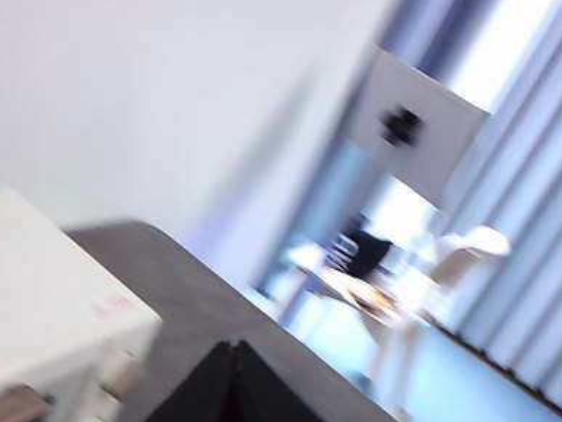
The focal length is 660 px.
What is the depth value of point (12, 251), in meters? Number only. 0.537
What is the depth value of point (251, 263), in meters? Number only. 1.810
What is the depth value of point (81, 57), in meters? Number only. 0.858
What is the depth value of point (114, 45), in meters? Number only. 0.899
What is the depth value of point (67, 120), in meters? Number only. 0.903
What is the depth value of point (165, 187), in meters? Number only. 1.219
How far does point (70, 102) lie from the point of view of this shot, in meters? Number only. 0.888
Give the 3D distance separating point (114, 45) and point (251, 263). Report lengths in meters. Number only. 0.994
